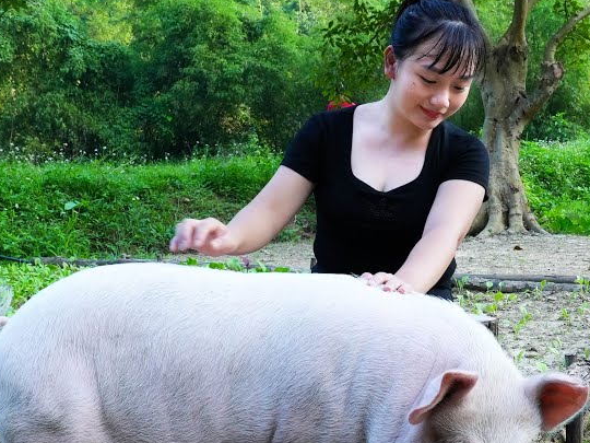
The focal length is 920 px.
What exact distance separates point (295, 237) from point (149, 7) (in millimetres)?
12972

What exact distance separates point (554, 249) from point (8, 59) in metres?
15.1

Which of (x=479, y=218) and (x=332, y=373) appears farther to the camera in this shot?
(x=479, y=218)

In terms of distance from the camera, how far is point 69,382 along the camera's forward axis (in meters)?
2.35

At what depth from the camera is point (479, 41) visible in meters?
2.75

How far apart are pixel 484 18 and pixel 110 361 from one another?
22.9m

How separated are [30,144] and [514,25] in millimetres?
12731

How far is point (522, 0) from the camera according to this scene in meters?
12.7

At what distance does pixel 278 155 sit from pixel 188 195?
3.55m

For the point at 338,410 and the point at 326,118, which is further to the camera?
the point at 326,118

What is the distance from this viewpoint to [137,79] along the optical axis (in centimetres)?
2327

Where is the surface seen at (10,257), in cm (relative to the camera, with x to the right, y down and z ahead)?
(-303, 39, 971)

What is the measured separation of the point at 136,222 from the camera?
464 inches

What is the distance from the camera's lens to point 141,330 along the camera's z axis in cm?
241

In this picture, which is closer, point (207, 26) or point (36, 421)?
point (36, 421)

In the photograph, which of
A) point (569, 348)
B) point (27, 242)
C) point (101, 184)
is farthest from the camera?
point (101, 184)

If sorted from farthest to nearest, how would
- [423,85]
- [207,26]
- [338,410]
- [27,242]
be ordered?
[207,26]
[27,242]
[423,85]
[338,410]

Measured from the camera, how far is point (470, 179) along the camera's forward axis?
2948 millimetres

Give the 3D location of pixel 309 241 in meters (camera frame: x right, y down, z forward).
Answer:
(0.20, 0.28, 12.85)

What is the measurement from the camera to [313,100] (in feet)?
71.7

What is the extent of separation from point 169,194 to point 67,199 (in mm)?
1864

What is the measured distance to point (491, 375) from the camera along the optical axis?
6.88ft

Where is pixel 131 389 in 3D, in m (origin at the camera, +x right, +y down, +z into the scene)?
(-0.43, 0.44, 2.37)
